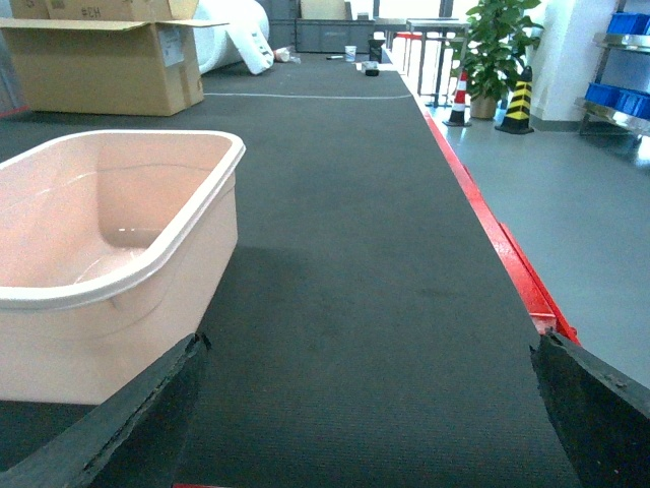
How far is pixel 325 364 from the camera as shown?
38.6cm

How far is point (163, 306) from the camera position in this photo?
315 mm

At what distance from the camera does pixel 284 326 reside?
43.0 centimetres

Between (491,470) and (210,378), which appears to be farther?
(210,378)

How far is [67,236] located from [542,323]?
1.828 ft

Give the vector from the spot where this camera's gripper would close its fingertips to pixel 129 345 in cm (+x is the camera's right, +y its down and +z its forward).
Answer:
(-15.5, 4.4, 19.2)

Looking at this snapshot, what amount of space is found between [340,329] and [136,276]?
22.6cm

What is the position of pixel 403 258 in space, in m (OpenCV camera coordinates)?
(0.096, 0.007, 0.549)

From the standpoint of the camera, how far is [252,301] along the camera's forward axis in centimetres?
46.5

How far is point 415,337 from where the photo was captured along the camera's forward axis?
0.42 m

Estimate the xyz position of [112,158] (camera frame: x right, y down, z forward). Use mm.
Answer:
(-279, -121, 514)

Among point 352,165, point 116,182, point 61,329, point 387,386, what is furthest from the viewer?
point 352,165

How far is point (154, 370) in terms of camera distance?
8.6 cm

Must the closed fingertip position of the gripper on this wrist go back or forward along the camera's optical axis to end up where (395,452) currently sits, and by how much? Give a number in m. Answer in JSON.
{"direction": "forward", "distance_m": 0.215}

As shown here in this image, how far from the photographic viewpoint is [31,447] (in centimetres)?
31.8

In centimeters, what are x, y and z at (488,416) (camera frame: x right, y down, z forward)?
(13.1, 13.7, 34.1)

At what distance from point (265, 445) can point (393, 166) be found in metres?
0.67

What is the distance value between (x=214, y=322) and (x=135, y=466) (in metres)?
0.37

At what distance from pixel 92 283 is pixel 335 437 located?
213 mm

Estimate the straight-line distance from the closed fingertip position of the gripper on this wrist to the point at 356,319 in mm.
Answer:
343

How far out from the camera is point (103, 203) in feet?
1.75

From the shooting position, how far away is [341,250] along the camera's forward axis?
22.31 inches

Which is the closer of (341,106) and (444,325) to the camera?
(444,325)

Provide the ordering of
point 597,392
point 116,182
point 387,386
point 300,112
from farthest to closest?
point 300,112 → point 116,182 → point 387,386 → point 597,392

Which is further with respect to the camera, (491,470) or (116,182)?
(116,182)

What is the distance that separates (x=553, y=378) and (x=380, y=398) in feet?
0.93

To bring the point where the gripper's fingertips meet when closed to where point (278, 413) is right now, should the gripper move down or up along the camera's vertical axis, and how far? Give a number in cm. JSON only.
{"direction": "down", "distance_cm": 11.2}
